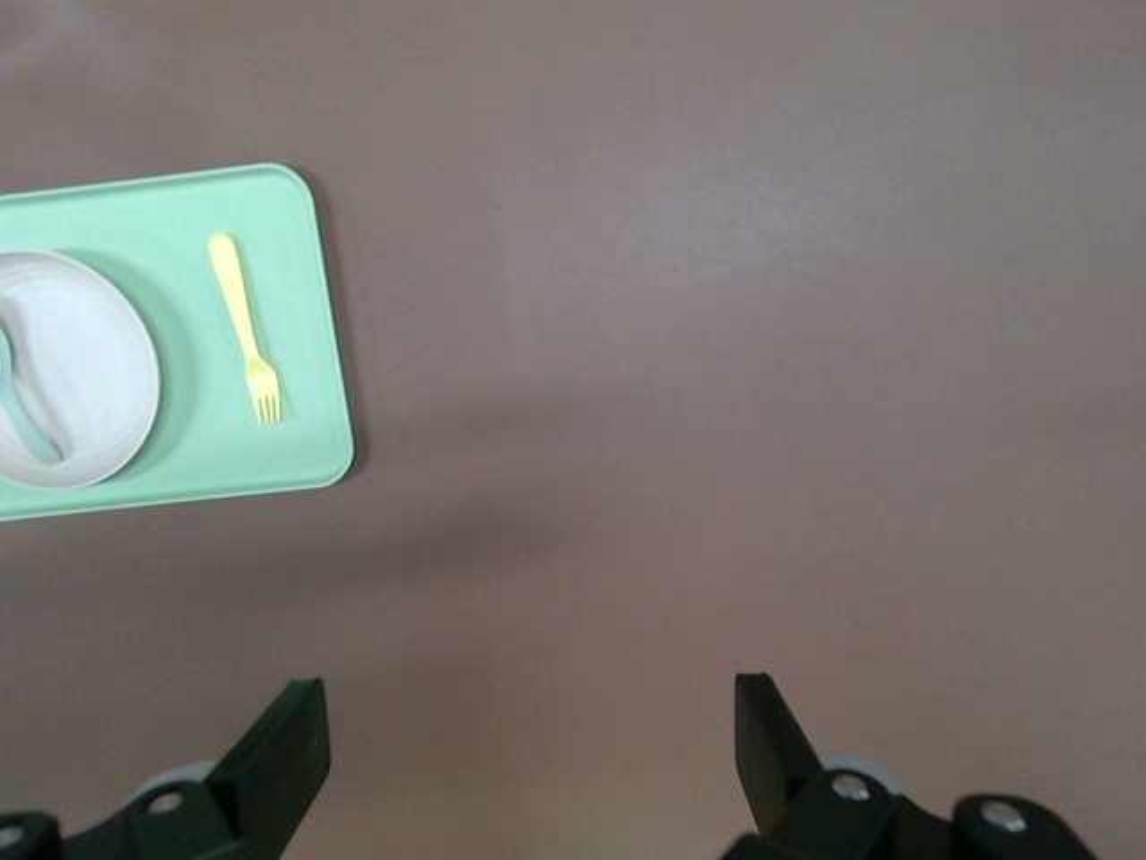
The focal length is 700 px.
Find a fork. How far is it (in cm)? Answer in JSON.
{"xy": [244, 326], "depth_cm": 57.2}
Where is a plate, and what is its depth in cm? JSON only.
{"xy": [92, 368], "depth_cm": 58.0}
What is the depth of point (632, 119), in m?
0.542
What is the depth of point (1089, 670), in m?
0.612
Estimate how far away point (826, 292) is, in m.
0.561
